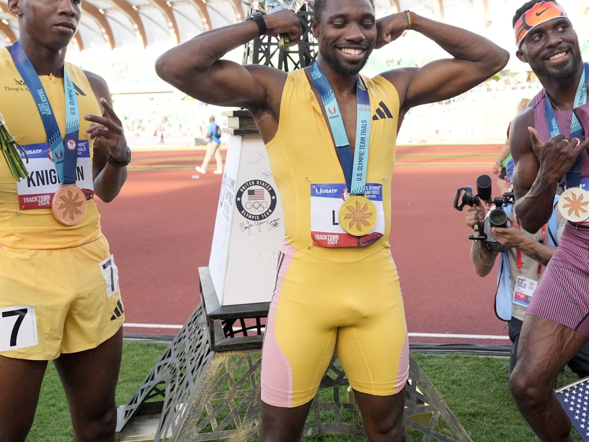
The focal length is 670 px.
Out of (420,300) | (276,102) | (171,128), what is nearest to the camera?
(276,102)

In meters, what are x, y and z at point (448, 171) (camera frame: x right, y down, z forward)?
(4.92, -1.57, 21.11)

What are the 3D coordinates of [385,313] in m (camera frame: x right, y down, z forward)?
(0.36, 0.36, 2.64)

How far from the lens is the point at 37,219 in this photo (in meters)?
2.65

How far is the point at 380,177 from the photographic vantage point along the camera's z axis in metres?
2.64

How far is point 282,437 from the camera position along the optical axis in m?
2.62

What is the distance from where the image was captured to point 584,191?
3118 mm

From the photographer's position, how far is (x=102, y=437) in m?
2.96

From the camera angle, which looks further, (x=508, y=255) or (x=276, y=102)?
(x=508, y=255)

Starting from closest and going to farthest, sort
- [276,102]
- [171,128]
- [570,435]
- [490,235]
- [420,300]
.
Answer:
[276,102], [570,435], [490,235], [420,300], [171,128]

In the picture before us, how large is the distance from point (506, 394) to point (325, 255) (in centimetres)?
296

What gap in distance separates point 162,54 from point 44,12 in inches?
24.6

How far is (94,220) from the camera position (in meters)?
2.89

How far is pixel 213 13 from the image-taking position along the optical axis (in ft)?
184

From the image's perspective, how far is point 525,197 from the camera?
10.9 feet

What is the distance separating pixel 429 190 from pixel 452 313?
33.1 ft

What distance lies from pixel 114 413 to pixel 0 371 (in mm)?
622

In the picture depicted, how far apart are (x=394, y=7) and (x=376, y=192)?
165 ft

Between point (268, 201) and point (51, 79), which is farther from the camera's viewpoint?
point (268, 201)

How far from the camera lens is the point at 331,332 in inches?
104

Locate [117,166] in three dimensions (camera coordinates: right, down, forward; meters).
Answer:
(-0.77, -0.24, 2.95)

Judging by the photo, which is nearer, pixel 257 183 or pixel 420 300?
pixel 257 183

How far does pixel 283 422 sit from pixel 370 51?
153cm
